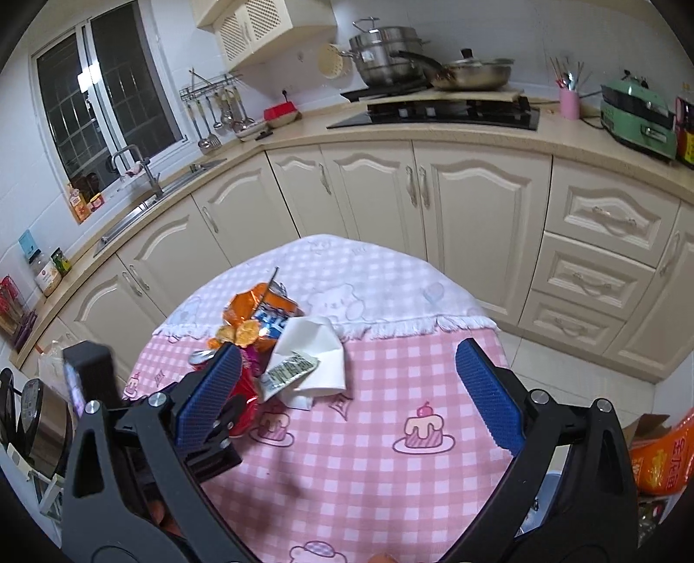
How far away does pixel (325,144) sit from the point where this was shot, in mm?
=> Approx. 934mm.
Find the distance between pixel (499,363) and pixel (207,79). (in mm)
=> Approx. 2005mm.
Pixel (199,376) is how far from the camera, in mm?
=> Approx. 81mm.
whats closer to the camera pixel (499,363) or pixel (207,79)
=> Pixel (499,363).
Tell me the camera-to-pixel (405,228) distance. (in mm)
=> Approx. 962mm.
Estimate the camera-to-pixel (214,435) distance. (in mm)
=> Approx. 142mm.
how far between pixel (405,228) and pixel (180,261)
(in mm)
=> Approx. 974mm.
